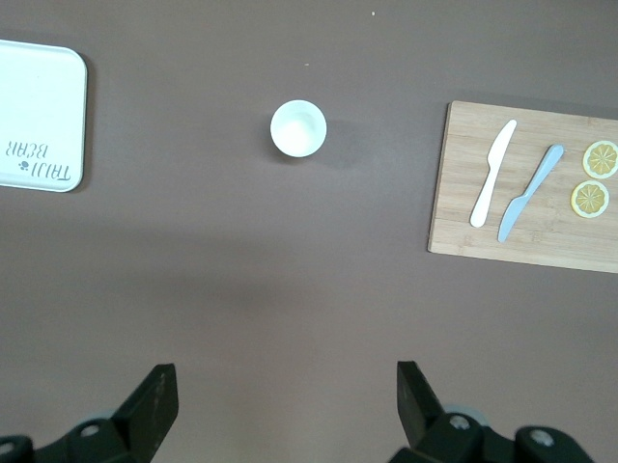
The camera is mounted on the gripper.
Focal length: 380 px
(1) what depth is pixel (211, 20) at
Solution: Around 57.1 cm.
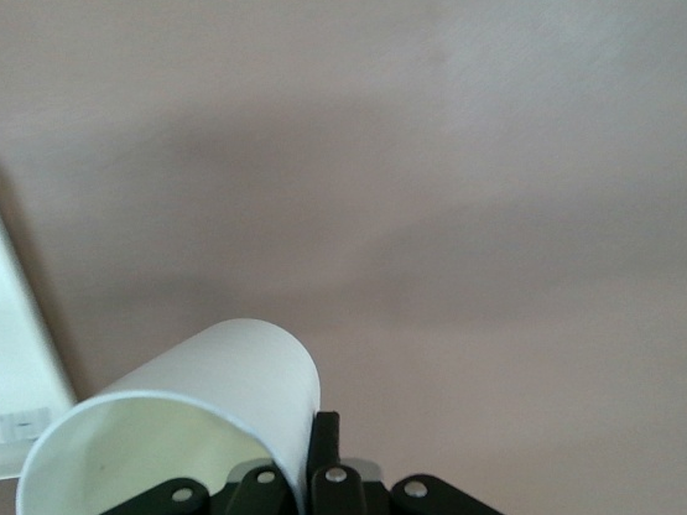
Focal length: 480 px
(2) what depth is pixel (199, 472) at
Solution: Around 17.4 cm.
